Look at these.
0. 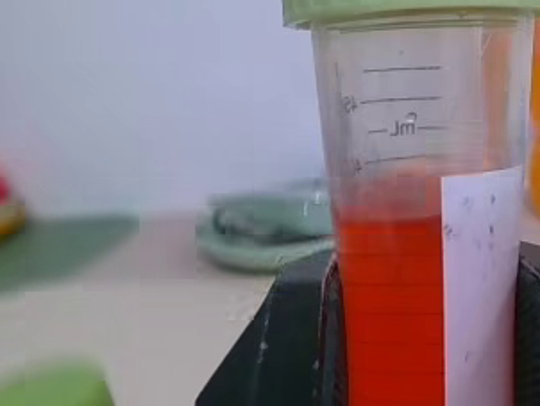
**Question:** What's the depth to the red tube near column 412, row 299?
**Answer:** ~8 cm

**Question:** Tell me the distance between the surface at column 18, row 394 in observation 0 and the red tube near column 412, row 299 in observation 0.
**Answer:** ~12 cm

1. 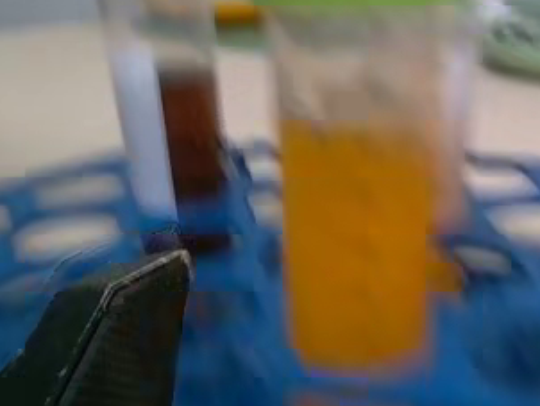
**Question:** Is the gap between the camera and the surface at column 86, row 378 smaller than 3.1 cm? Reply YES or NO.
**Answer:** NO

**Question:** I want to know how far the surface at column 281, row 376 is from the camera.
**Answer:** ~12 cm

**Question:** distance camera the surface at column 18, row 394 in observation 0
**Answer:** ~17 cm

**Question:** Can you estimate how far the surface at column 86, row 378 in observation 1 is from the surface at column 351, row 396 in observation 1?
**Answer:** ~6 cm

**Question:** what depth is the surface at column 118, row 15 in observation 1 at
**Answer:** ~18 cm

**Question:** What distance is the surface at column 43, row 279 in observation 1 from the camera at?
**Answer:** ~17 cm

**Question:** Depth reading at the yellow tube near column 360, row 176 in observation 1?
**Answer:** ~11 cm

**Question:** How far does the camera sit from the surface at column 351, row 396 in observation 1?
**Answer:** ~12 cm

